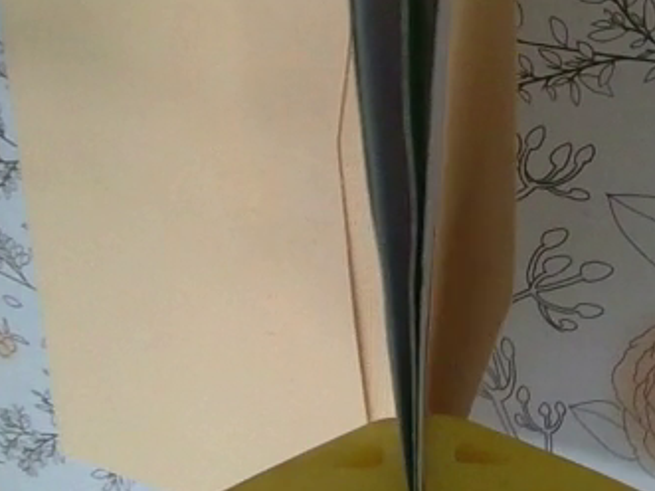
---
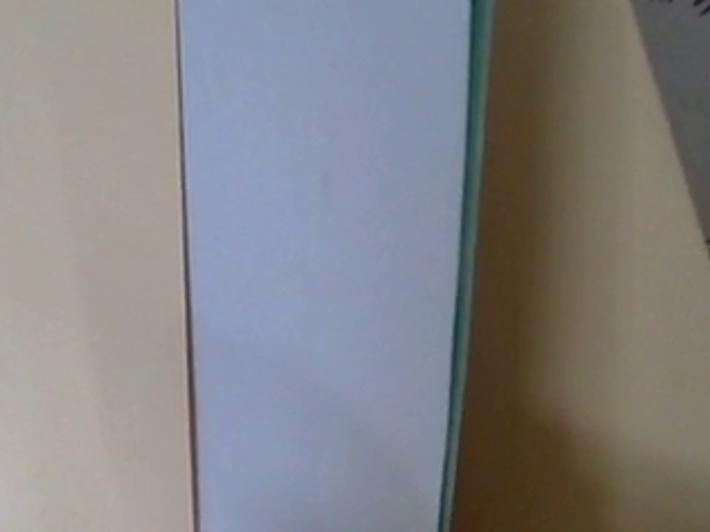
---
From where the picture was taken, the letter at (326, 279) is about 0.079 m away.
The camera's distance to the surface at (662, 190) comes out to 0.073 m.
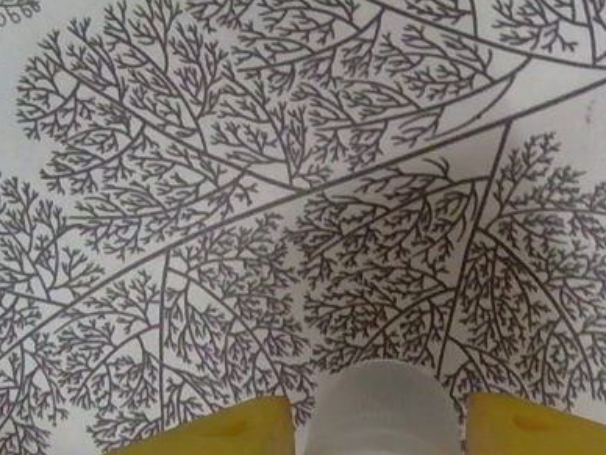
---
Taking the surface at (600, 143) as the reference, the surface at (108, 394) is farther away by 0.033 m.
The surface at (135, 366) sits 0.118 m from the camera.
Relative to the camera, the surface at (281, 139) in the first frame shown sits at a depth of 0.162 m.
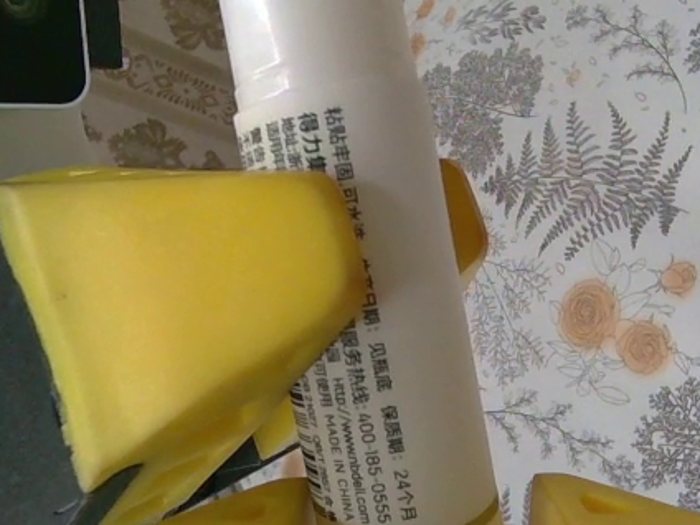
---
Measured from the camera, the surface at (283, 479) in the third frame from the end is 0.088 m away.
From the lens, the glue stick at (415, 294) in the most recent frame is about 0.075 m away.
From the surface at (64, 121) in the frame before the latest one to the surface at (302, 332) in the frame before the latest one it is 0.055 m.
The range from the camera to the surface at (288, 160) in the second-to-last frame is 0.101 m.
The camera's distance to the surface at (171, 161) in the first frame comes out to 0.178 m.
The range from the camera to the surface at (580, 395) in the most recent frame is 0.346 m.
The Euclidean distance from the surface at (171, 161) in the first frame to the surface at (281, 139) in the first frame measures 0.031 m.
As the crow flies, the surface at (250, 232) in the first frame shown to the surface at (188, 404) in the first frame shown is 0.057 m.
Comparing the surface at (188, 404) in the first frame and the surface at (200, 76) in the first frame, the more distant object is the surface at (188, 404) in the first frame.
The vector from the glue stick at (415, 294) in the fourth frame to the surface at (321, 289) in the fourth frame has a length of 0.013 m.
